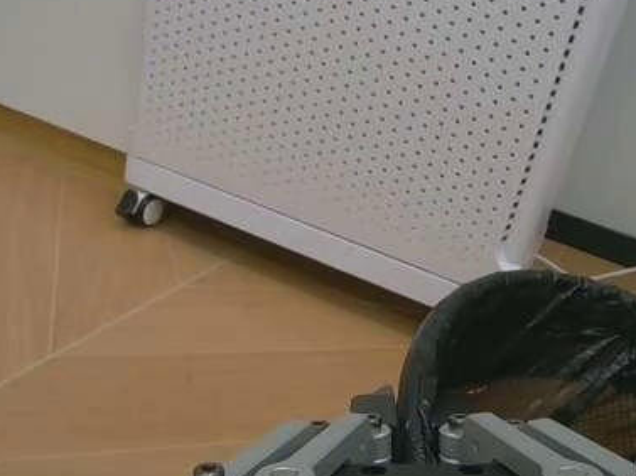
What's the camera depth reading for the surface at (x=24, y=59) in inches? Roughly is fine. 41 inches.
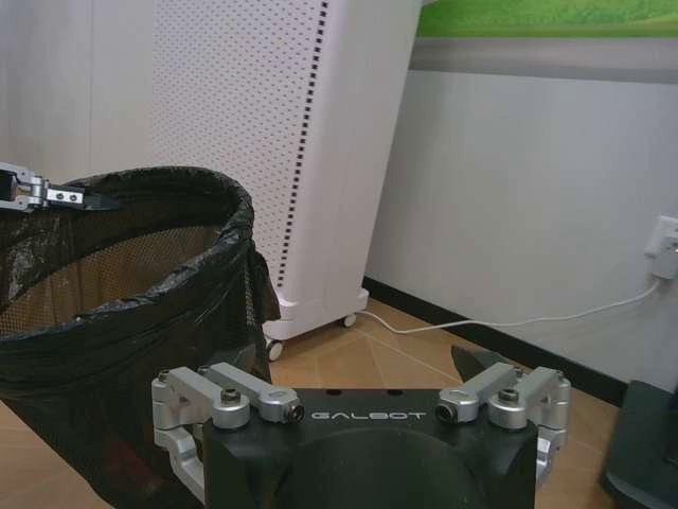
What's the camera depth reading for the surface at (x=550, y=182) in inches? Roughly is fine. 39 inches.
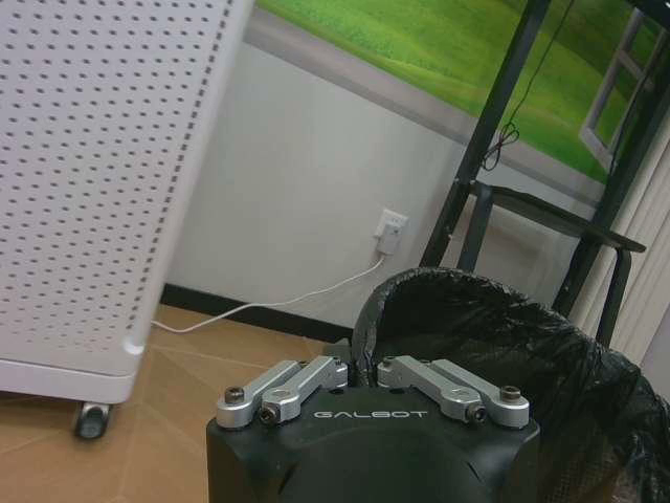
What's the camera depth reading for the bin at (x=501, y=346) in inches? Roughly is fine. 11 inches.
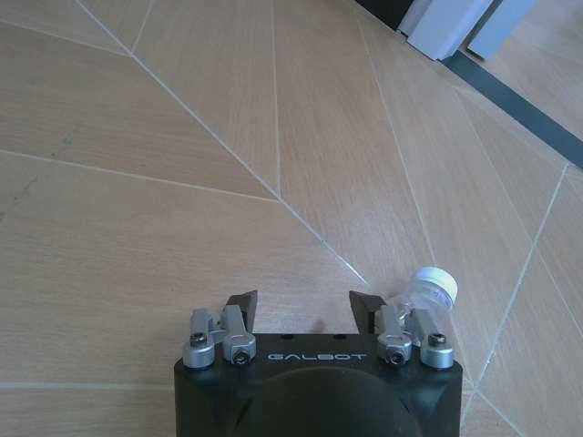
What's the camera depth reading for the floor at (x=183, y=209) in inches? Roughly is fine. 10 inches.
